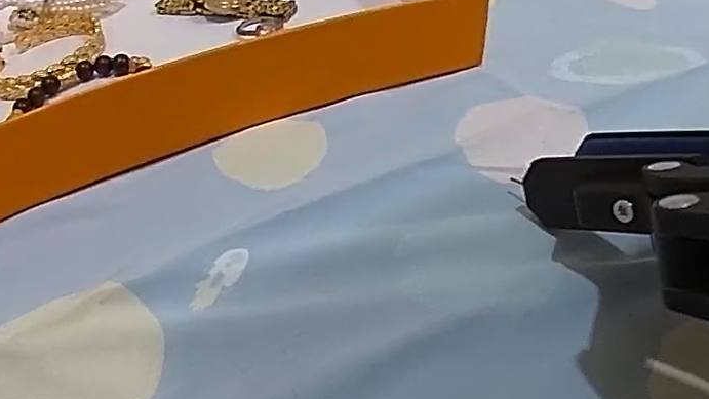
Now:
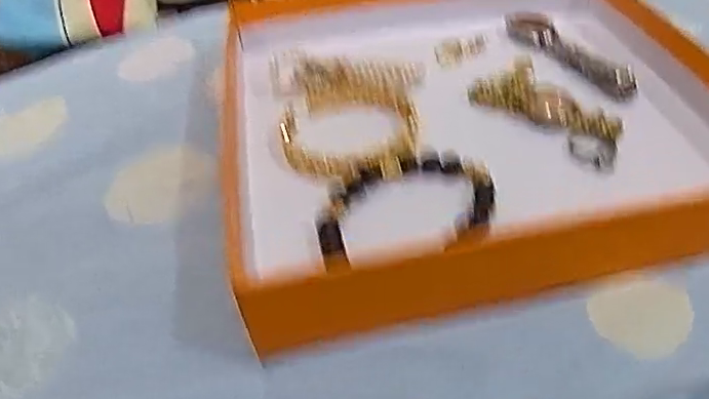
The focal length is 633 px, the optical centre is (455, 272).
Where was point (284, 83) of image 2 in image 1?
[2, 29]
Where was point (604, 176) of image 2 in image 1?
hidden
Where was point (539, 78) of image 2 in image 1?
out of view
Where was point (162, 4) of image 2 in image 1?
out of view
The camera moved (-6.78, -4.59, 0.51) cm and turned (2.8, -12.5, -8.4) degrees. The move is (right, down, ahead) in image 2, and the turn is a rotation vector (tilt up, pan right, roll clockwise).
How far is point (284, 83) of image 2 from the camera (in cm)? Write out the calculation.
Same point in image 1: (2, 29)
Lens distortion: too large to triangulate
Depth ~ 27.5 cm
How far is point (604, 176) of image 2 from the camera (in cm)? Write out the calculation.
Same point in image 1: hidden, so can't triangulate
Depth ~ 24.0 cm
